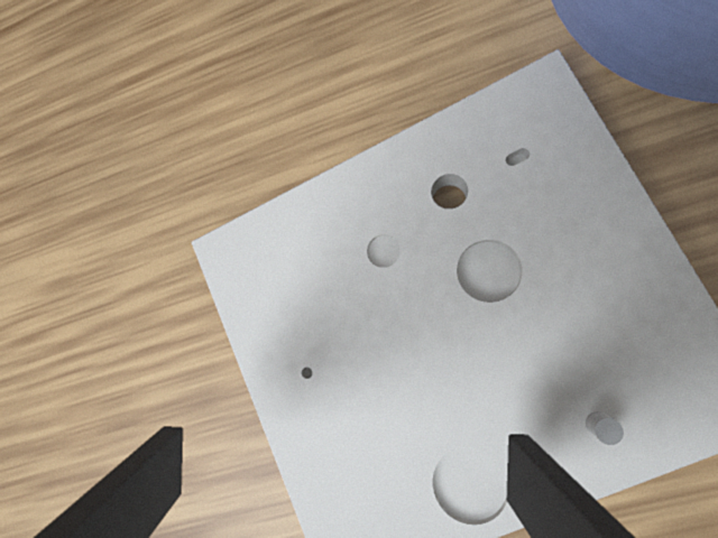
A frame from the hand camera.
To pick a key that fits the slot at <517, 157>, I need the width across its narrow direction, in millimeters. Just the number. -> 5
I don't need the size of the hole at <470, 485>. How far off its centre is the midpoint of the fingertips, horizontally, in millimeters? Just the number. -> 39
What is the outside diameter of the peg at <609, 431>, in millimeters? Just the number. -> 8
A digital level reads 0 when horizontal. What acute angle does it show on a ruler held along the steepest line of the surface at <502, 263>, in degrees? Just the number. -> 0
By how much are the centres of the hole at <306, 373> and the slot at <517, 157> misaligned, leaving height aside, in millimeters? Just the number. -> 110
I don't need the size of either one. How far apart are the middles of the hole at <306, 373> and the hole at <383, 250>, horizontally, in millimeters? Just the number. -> 54
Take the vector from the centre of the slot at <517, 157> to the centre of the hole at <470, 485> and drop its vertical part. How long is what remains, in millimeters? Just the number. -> 116
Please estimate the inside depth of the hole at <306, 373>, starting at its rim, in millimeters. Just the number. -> 4
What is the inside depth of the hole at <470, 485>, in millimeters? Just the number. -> 3
